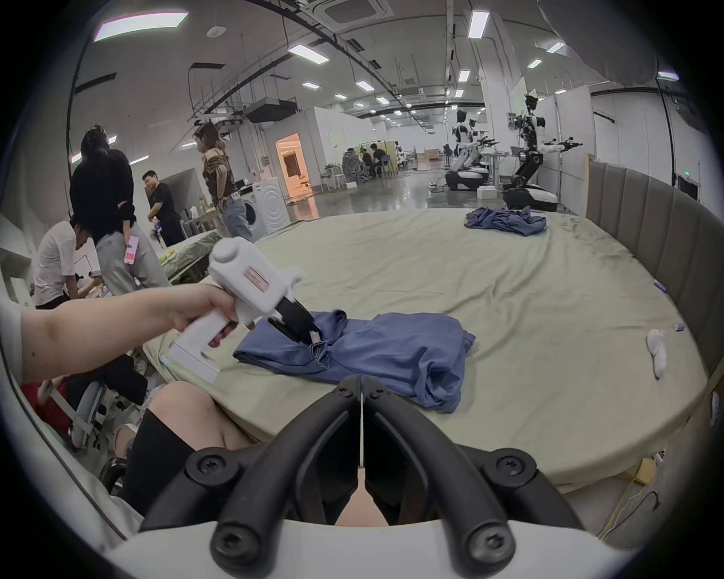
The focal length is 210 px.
Query: Between the spot at (487, 364) and the spot at (534, 409), what's closest to the camera?
Result: The spot at (534, 409)
Query: Tell me how far it is between the spot at (527, 242) and the spot at (305, 235). (in metres) Round it.
Result: 1.00 m
Query: Estimate the distance between the camera and the spot at (305, 235). (in metres) Round it.
Result: 1.06 m
Query: Length of the straight line joining the spot at (254, 199) and the spot at (237, 230) in metres? Round it.
Result: 1.45 m
